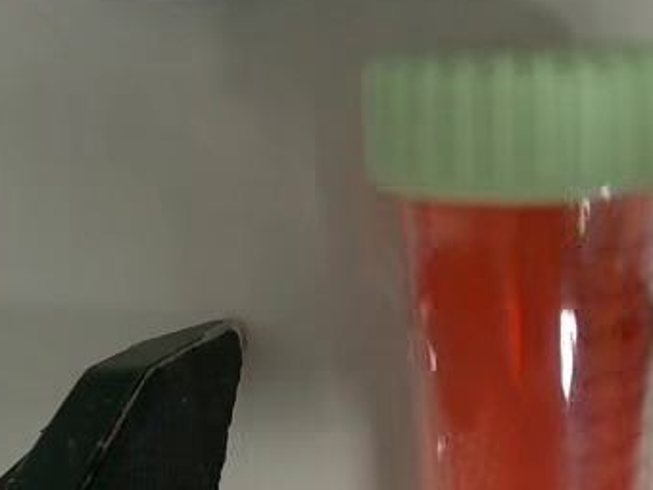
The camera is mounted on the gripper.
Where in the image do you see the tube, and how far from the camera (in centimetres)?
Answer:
(534, 471), 8 centimetres
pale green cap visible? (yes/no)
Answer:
yes
